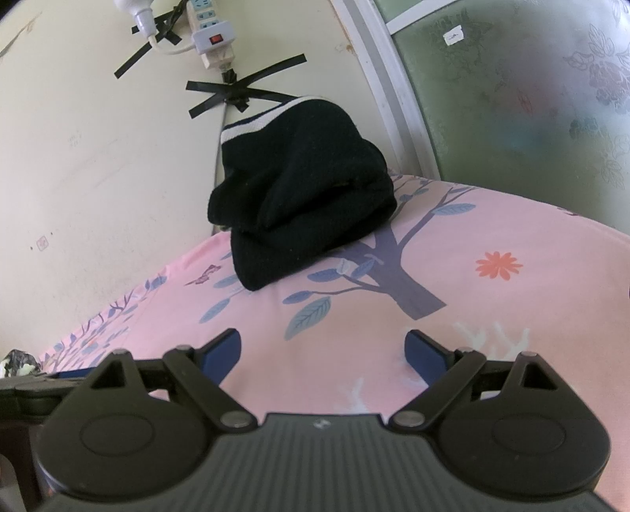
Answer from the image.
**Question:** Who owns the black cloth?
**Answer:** Can't tell from the photo.

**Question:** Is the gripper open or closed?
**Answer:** The gripper is open, with its two fingers apart.

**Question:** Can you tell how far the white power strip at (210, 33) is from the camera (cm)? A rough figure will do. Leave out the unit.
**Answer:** 36

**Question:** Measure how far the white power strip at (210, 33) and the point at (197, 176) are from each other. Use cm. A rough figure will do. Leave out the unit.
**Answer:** 27

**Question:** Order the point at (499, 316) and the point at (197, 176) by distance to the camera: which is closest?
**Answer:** point at (499, 316)

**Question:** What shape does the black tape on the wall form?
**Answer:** The strips of tape cross each other in an X-like shape.

